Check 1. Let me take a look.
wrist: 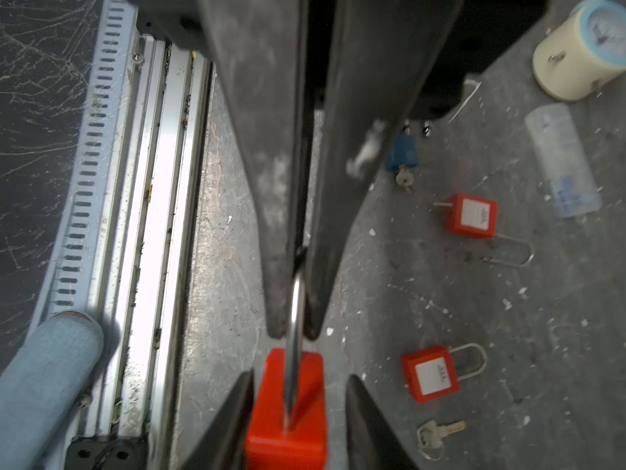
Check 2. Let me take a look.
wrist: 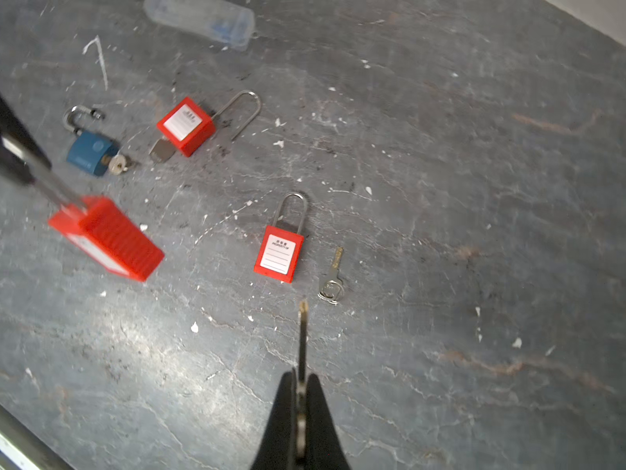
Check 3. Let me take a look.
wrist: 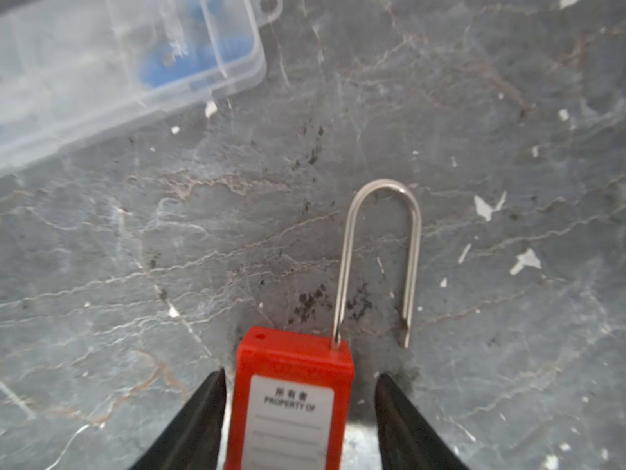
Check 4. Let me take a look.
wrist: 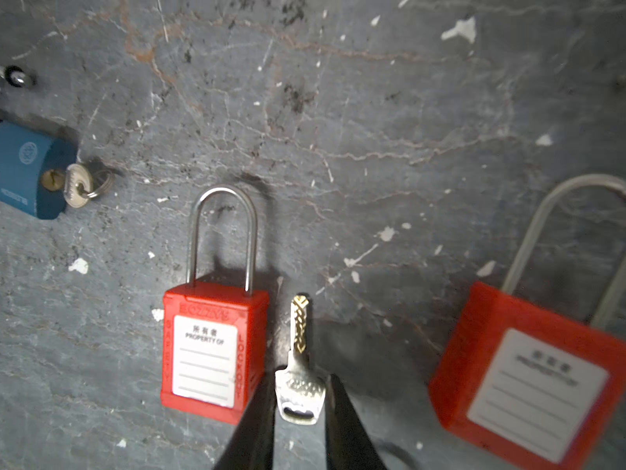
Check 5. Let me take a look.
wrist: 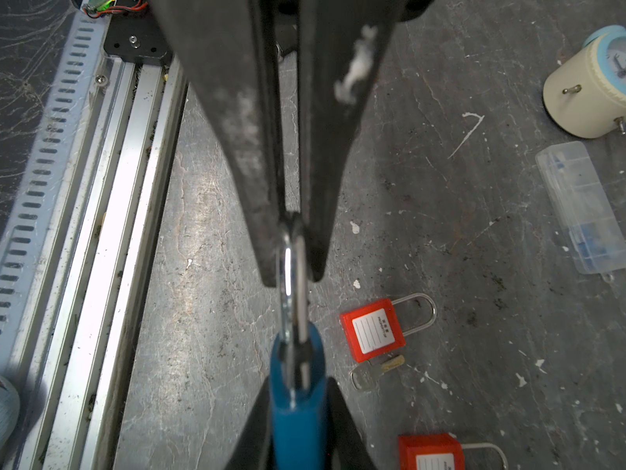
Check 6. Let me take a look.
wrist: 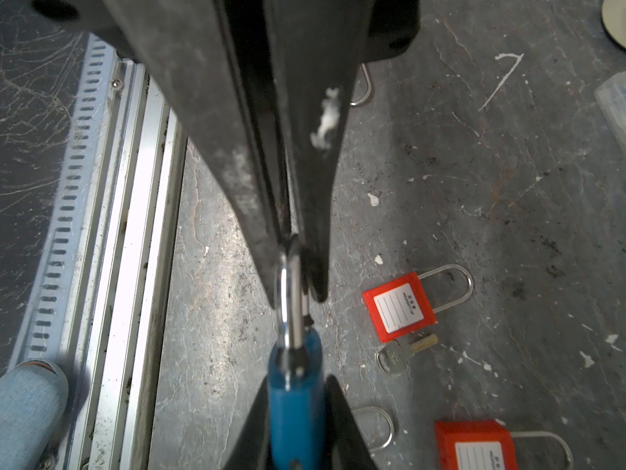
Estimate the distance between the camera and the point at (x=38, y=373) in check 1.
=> Depth: 21.9 centimeters.
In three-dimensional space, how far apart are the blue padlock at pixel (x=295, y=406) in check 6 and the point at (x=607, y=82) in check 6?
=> My estimate is 35.6 centimeters.
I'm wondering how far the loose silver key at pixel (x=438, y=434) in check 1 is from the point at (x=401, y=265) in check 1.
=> 16.5 centimeters or so.
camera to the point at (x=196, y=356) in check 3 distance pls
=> Around 10.6 centimeters.
